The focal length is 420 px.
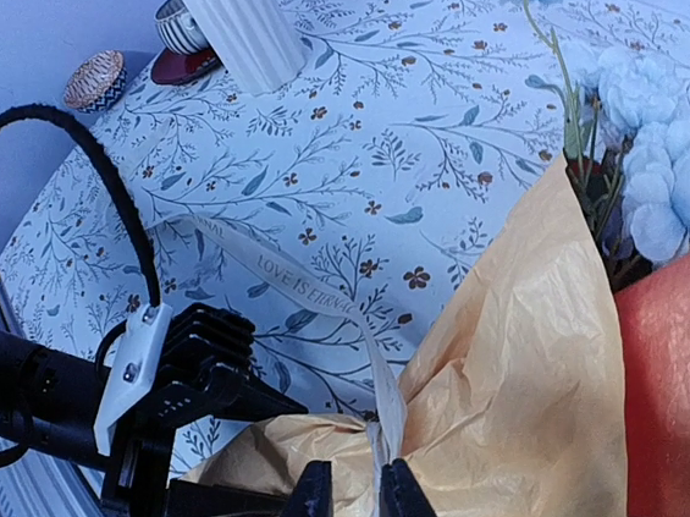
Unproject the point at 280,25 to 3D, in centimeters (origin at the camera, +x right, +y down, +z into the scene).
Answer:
(-6.5, -23.4, 36.9)

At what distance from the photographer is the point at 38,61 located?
475mm

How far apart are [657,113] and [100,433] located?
12.07 inches

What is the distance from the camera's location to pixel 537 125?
0.988ft

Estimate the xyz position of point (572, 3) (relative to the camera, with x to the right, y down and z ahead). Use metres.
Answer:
(0.254, -0.288, 0.358)

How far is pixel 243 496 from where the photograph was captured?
17.2cm

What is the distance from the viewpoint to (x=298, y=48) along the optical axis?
407 mm

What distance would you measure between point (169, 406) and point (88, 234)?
38.4cm

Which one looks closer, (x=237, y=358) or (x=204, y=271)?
(x=237, y=358)

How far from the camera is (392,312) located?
0.272 meters

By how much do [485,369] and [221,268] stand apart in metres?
0.233

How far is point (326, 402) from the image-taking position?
0.846 feet

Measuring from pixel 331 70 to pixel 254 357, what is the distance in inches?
11.72

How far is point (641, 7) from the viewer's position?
328 millimetres

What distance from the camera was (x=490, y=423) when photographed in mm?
157

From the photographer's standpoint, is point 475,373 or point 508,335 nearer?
point 508,335

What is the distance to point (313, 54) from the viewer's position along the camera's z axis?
430 millimetres

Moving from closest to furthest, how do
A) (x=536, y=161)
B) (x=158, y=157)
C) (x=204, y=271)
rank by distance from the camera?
(x=536, y=161) → (x=204, y=271) → (x=158, y=157)

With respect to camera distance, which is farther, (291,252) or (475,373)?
(291,252)

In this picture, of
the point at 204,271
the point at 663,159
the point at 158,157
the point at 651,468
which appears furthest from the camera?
the point at 158,157

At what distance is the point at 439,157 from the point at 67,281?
40.8 cm

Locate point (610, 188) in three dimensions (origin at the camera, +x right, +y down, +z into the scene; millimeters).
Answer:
(134, -36, 180)

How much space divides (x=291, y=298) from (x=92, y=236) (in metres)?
0.280
